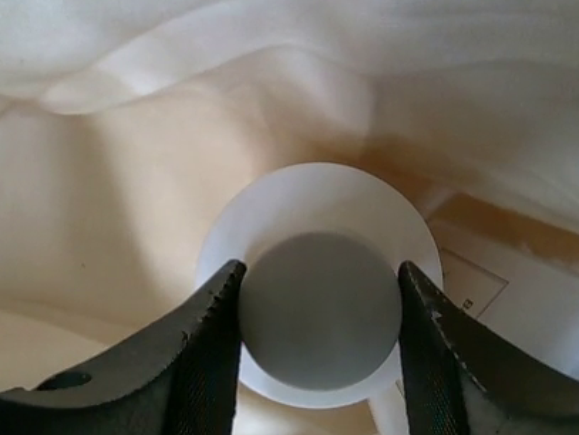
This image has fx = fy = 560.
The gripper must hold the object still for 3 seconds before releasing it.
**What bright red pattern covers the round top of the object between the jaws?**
There is no red pattern, as the round top is plain greyish white.

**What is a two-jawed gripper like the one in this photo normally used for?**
Grasping and holding objects

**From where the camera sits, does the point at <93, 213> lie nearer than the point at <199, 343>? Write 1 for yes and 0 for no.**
0

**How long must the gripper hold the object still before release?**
3 seconds

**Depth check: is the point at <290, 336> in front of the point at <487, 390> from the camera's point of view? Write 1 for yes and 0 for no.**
0

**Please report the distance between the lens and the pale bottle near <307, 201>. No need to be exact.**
about 6 inches

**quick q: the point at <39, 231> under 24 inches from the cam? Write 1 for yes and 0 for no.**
1

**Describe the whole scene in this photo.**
Two dark gripper jaws hold a white object with a round top, seen from above. Behind it are soft folds of cream and white material, with a pale item bearing a small printed panel at the right.

